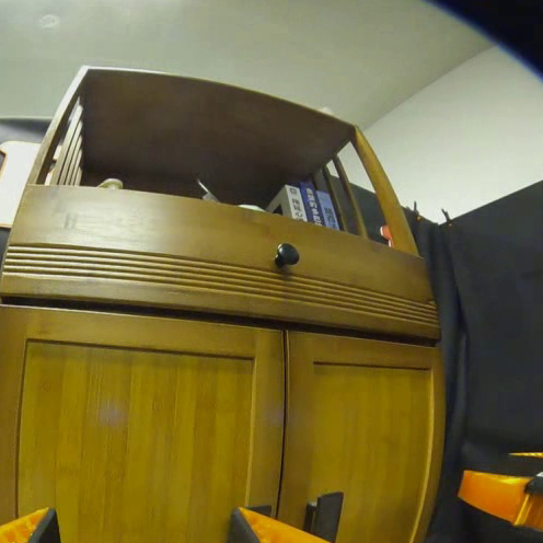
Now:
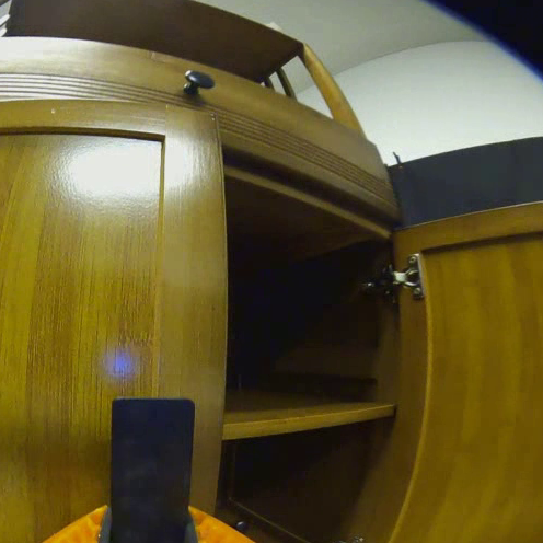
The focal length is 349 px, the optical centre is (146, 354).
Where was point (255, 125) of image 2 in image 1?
[327, 287]
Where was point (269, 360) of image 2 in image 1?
hidden
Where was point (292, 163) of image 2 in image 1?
[355, 319]
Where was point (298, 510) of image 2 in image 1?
out of view
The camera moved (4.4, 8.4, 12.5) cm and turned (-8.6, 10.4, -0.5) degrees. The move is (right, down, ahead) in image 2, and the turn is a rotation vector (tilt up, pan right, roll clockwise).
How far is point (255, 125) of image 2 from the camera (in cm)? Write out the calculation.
Match in image 1: (327, 287)
Lens distortion: too large to triangulate
Depth by eye: about 22.0 cm
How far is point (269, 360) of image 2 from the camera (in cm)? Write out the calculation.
Match in image 1: hidden, so can't triangulate
Depth by eye: about 49.2 cm
